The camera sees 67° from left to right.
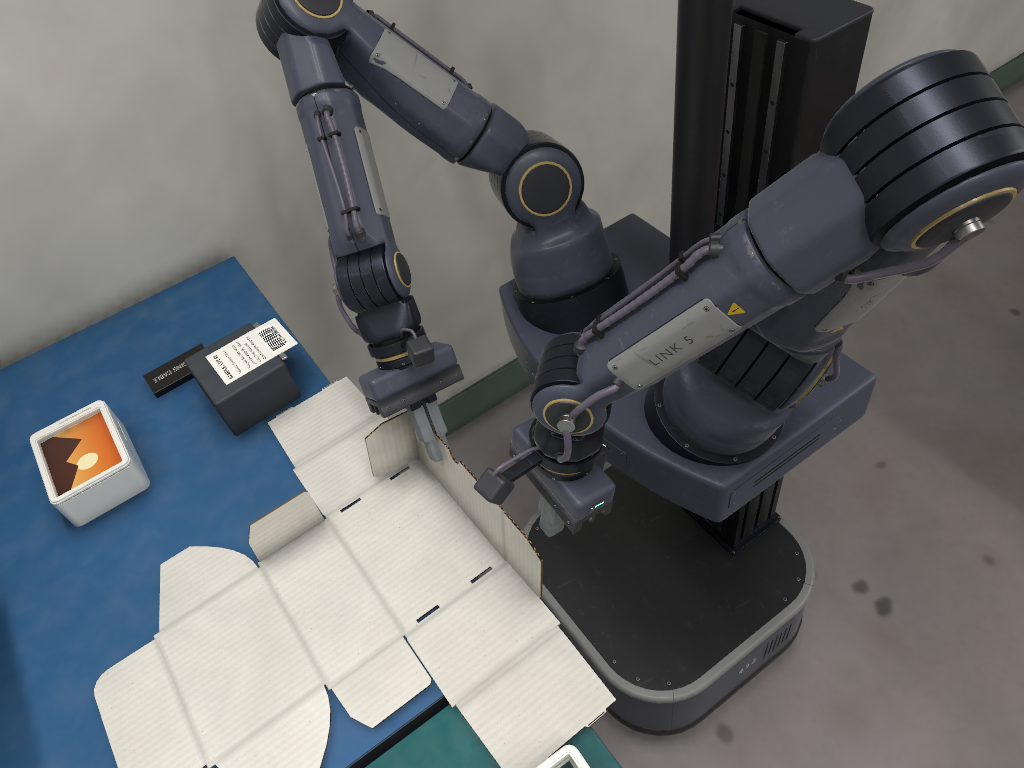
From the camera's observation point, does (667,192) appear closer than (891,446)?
No

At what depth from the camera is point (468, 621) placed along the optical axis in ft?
2.87

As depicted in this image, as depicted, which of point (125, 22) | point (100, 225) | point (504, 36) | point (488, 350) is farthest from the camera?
point (488, 350)

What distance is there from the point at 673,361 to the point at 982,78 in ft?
0.83

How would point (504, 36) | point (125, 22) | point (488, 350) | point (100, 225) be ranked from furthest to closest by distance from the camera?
point (488, 350)
point (504, 36)
point (100, 225)
point (125, 22)

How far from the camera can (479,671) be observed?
834 millimetres

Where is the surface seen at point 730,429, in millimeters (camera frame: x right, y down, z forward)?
(236, 49, 831)

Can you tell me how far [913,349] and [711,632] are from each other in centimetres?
114.1

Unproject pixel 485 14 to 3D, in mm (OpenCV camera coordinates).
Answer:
(-49, -689, 1436)

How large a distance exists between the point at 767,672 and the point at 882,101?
4.614 feet

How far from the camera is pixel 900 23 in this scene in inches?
87.51

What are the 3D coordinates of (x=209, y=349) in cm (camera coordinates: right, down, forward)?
(-44.3, -5.0, 112.7)

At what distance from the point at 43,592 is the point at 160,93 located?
747 mm

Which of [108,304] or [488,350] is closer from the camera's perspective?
[108,304]

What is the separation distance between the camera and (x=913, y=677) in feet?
5.03

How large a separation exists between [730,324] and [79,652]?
2.776 ft

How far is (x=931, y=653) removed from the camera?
1.56 meters

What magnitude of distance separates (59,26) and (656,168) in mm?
1345

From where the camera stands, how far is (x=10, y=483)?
110.4 centimetres

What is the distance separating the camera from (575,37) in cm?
158.6

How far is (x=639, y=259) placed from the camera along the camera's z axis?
3.743 feet

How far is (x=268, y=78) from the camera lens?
4.178 ft

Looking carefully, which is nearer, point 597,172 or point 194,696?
point 194,696
